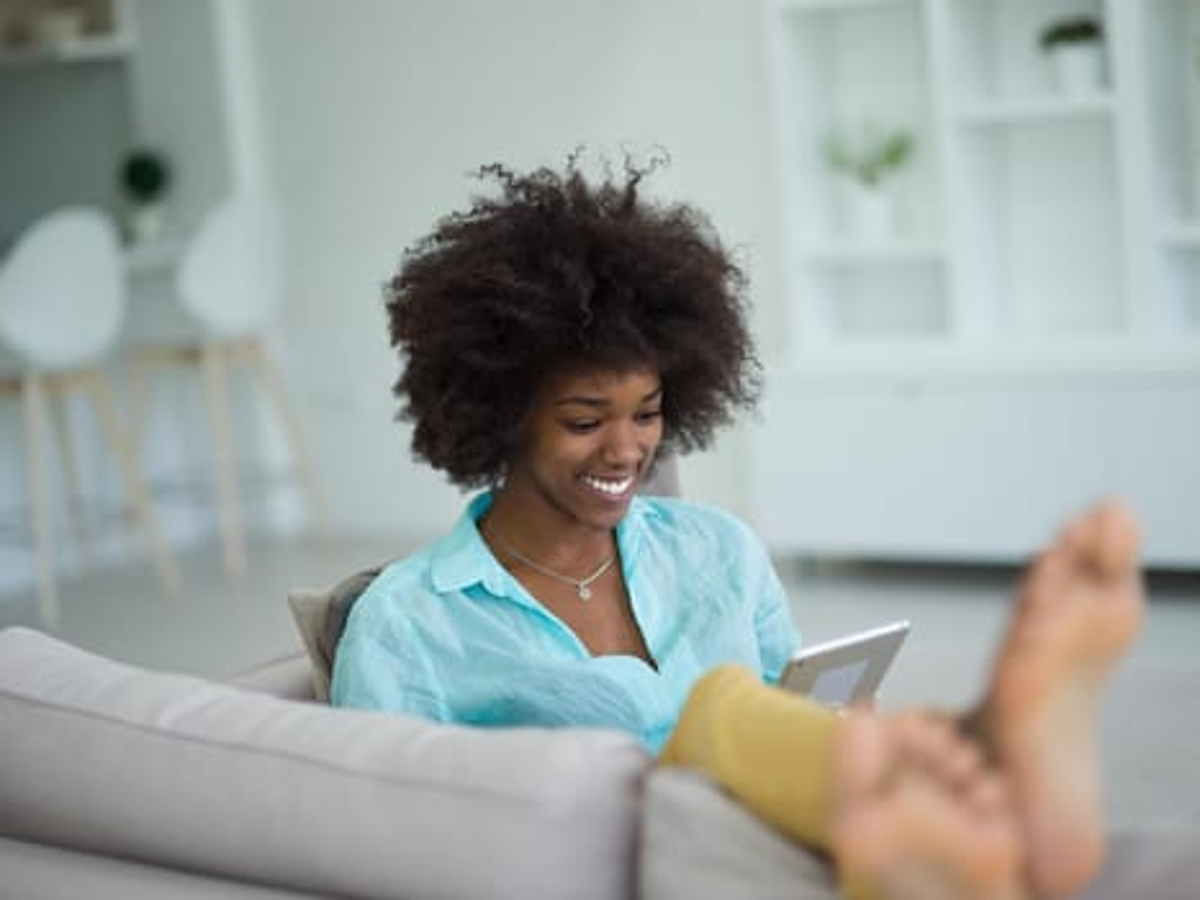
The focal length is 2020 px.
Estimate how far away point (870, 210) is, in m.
5.219
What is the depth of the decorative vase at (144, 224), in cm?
639.5
